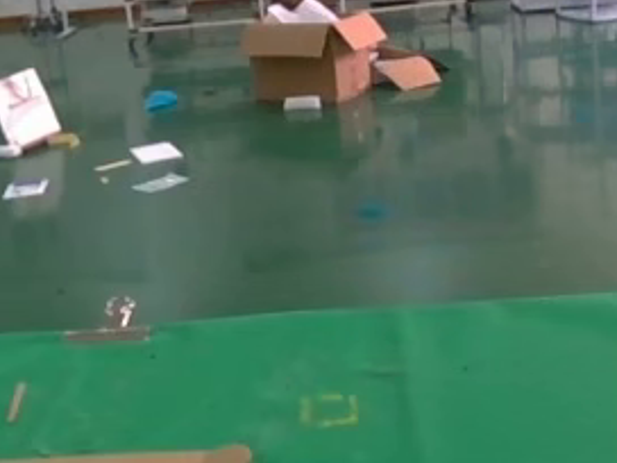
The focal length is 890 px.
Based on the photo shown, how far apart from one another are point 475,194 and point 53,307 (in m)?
1.60

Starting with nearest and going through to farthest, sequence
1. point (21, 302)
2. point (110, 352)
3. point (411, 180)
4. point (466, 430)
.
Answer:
1. point (466, 430)
2. point (110, 352)
3. point (21, 302)
4. point (411, 180)

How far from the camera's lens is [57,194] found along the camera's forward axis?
12.261ft

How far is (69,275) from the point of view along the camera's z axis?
2.97m

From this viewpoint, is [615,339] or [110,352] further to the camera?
[110,352]

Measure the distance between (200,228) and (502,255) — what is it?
1.10 meters

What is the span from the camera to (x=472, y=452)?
0.58m

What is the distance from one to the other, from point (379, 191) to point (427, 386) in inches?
113.14

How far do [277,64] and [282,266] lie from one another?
188.1cm

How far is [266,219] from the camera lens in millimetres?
3334

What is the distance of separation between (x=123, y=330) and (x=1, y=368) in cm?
10.4

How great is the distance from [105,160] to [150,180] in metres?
0.41

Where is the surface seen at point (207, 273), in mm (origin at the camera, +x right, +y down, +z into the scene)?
(-327, 133, 2921)

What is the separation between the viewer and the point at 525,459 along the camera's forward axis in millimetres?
565

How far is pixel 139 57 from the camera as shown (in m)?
6.16

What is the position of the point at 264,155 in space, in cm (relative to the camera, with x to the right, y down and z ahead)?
(-20.0, -34.9, 404.2)

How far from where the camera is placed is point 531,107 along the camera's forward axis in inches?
174.94

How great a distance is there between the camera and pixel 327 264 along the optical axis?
293.1 centimetres

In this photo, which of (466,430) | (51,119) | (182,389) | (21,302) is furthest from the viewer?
(51,119)

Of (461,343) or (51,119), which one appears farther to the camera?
(51,119)

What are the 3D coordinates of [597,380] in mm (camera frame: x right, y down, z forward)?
(207, 106, 642)

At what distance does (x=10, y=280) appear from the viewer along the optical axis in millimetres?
2964
